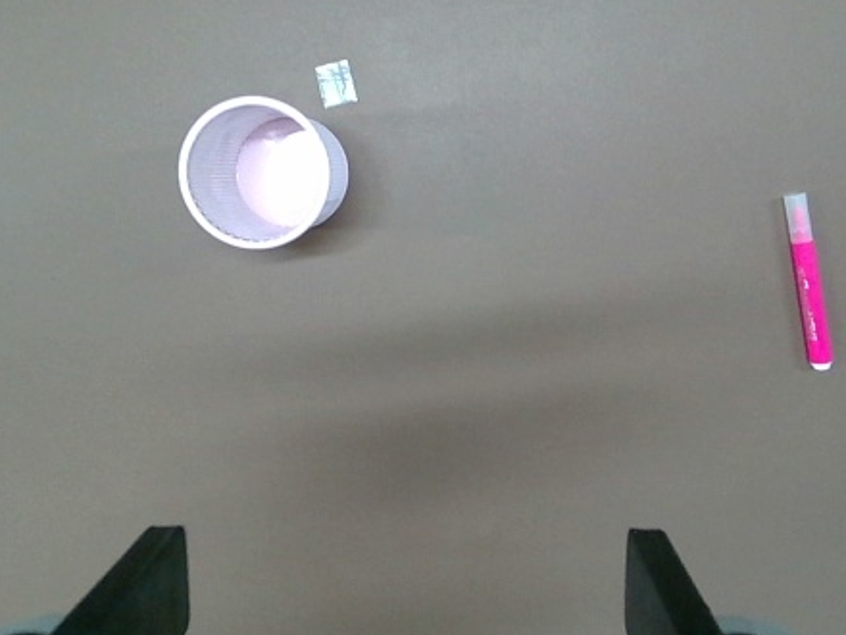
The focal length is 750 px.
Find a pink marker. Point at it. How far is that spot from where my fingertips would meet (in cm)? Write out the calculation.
Where the fingertips would meet: at (409, 546), depth ≈ 16.4 cm
Pink marker: at (810, 293), depth ≈ 53.9 cm
Forward = object depth - fingertip depth = 53.9 - 16.4 = 37.5 cm
Right of the fingertips ≈ 26.8 cm
Down from the fingertips ≈ -4.1 cm
Distance = √(forward² + right² + down²) = √(37.5² + 26.8² + (-4.1)²) = 46.3 cm
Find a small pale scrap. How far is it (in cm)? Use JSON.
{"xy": [337, 83], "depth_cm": 52.9}
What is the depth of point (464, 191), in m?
0.538
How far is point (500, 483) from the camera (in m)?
0.565
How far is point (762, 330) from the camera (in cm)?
55.0
